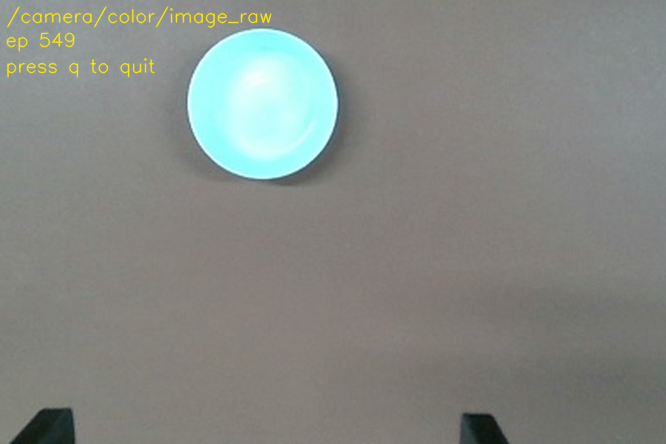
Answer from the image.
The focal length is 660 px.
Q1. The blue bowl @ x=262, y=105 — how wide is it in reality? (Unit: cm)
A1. Approximately 12.5 cm.

